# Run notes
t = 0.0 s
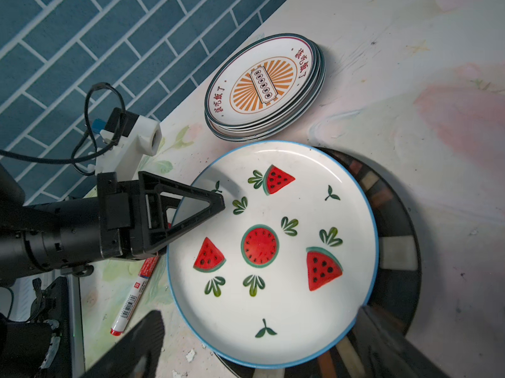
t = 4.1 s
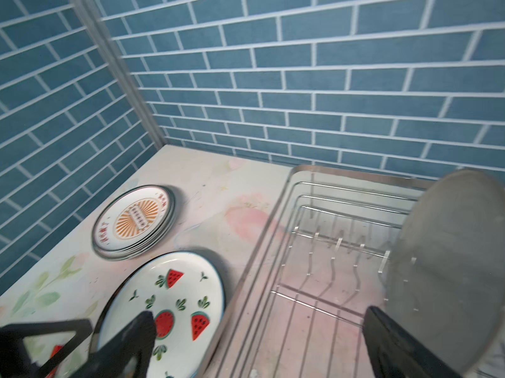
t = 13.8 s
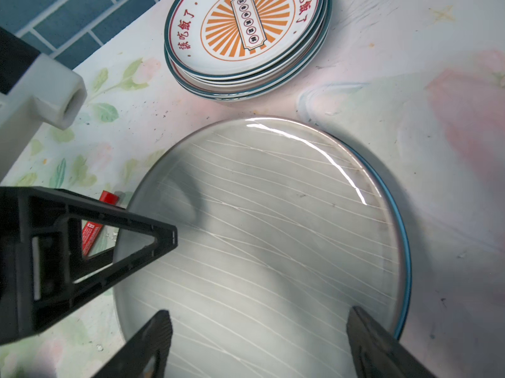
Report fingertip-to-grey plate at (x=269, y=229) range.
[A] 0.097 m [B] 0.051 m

A

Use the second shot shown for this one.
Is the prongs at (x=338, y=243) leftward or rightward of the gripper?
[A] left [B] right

B

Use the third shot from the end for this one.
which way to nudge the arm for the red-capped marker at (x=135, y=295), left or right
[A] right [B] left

B

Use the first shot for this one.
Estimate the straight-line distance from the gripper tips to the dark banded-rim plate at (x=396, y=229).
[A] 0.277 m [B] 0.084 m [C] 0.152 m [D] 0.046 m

C

